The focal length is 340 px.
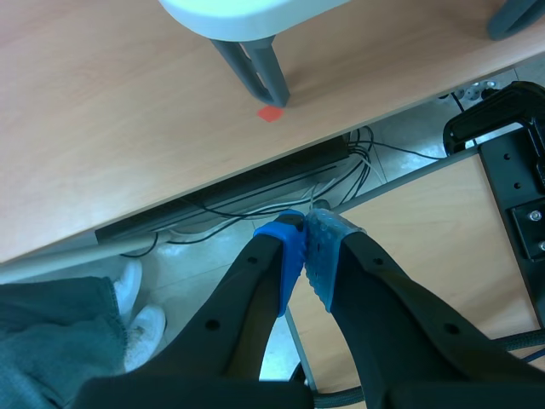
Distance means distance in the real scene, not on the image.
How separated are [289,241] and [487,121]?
1.227 feet

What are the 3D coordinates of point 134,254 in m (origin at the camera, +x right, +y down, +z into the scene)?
(-0.484, 0.147, 1.147)

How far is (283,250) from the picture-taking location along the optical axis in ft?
0.352

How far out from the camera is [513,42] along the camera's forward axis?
0.341 m

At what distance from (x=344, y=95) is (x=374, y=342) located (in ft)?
1.081

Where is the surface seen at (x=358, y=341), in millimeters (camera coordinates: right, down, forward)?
(24, 37, 95)

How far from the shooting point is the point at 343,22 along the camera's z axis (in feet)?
1.194

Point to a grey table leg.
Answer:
(255, 72)

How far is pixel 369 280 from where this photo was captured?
8.8cm

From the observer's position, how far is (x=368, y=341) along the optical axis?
0.089 metres

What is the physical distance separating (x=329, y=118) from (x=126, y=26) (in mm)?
275

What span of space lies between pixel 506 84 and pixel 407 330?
117.9 cm

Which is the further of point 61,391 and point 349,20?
point 61,391

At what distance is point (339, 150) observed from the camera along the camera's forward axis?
1.745 feet

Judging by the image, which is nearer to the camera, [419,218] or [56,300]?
[419,218]

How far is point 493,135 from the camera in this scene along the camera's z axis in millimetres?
390

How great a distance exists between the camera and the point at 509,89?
32.9 centimetres

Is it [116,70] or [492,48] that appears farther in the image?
[116,70]
